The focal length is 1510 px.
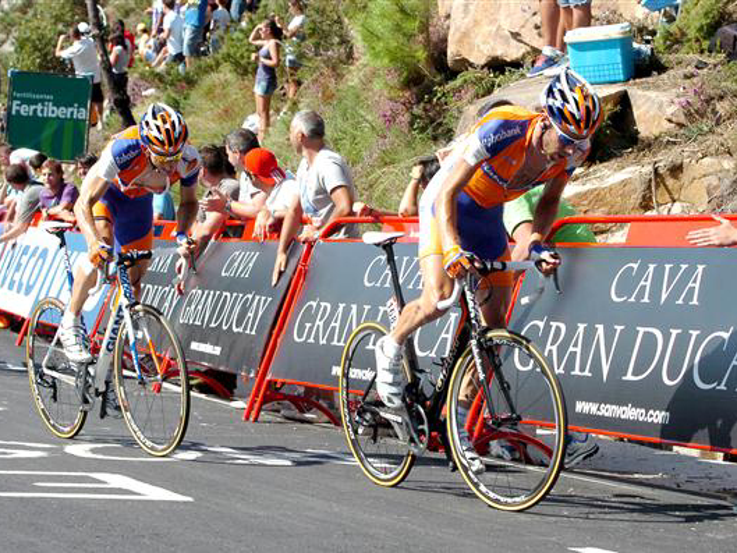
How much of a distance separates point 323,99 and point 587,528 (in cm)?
1742

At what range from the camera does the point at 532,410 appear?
25.3 feet

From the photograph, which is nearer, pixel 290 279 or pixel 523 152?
pixel 523 152

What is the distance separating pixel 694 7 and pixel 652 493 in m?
8.73

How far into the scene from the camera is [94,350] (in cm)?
1025

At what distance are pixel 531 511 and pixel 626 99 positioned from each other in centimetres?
847

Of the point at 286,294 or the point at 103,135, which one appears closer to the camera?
the point at 286,294

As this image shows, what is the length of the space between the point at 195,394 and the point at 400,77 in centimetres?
846

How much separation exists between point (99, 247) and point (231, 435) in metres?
1.73

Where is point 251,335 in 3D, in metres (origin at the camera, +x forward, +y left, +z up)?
(11.76, 0.91, -0.46)

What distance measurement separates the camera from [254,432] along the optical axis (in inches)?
418

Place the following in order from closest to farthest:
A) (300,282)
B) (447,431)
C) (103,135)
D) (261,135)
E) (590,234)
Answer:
(447,431), (590,234), (300,282), (261,135), (103,135)

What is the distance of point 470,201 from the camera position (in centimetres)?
799

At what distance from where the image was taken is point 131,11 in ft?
153

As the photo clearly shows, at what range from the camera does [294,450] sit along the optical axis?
9645mm

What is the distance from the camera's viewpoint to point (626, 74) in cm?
1533

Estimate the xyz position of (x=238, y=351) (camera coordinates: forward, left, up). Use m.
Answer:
(11.91, 1.02, -0.59)

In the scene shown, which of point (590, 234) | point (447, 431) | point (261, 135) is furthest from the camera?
point (261, 135)

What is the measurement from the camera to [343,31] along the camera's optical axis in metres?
25.3

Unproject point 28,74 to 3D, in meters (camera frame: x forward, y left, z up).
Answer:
(23.32, 5.26, 3.12)

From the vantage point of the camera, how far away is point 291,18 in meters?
25.4

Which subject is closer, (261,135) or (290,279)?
(290,279)

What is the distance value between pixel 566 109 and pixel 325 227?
169 inches
